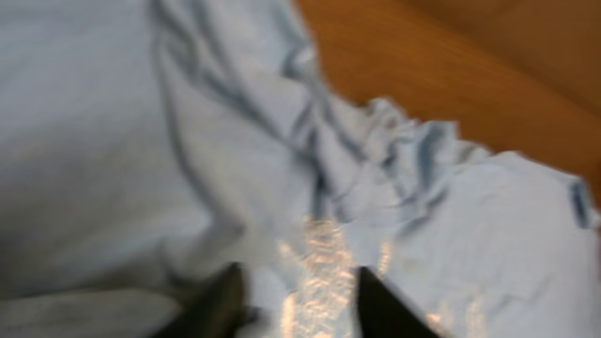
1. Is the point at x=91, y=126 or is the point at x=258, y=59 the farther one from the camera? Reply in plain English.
Comparing the point at x=258, y=59 and the point at x=91, y=126, the more distant object is the point at x=258, y=59.
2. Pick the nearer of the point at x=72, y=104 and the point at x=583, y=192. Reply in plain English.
Of the two, the point at x=72, y=104 and the point at x=583, y=192, the one nearest the camera is the point at x=72, y=104.
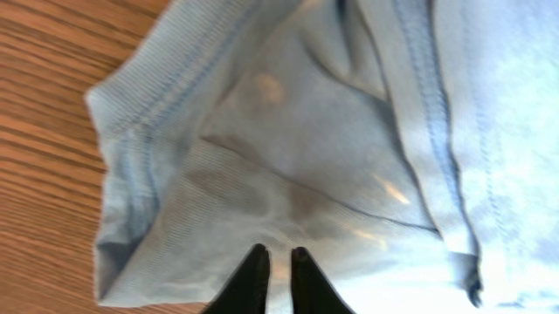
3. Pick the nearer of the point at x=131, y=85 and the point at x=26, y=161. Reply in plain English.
Of the two, the point at x=131, y=85 and the point at x=26, y=161, the one nearest the camera is the point at x=131, y=85.
